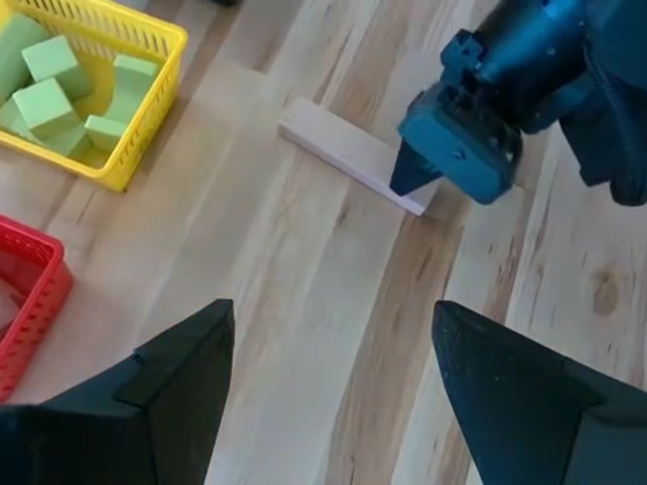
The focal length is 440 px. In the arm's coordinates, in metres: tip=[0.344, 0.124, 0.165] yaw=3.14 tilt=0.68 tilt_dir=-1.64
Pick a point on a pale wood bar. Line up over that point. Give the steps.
Pale wood bar: at (341, 148)
Spot straight below the gripper: (304, 367)
Offset right in the image ≈ 0.026 m
Offset up in the image ≈ 0.149 m
Image right, in the arm's axes = (cos(yaw), sin(yaw)) = (cos(3.14), sin(3.14)) = (-1.000, 0.002)
Image up, in the arm's axes = (-sin(yaw), cos(yaw)) = (-0.002, -1.000)
Move = offset right × image right + offset up × image up = 0.026 × (-1.000, 0.002) + 0.149 × (-0.002, -1.000) = (-0.026, -0.149) m
Target = tip + move = (0.344, 0.124) + (-0.026, -0.149) = (0.318, -0.025) m
Length of the move = √((-0.026)² + (-0.149)²) = 0.151 m
Lined up before moving (within 0.02 m)? 0.151 ≥ 0.02, so no
